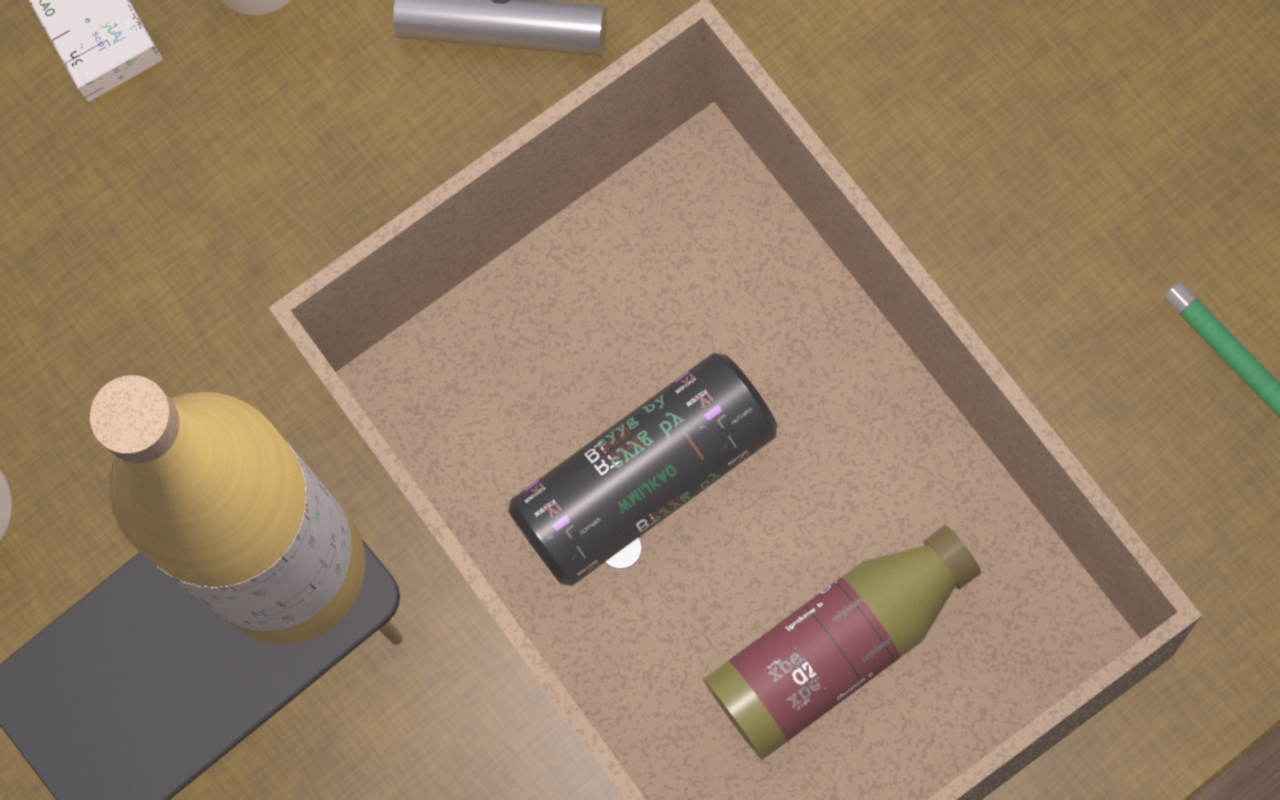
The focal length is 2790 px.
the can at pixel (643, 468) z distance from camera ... 1.37 metres
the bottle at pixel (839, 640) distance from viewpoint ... 1.34 metres
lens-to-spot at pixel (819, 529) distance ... 1.41 metres
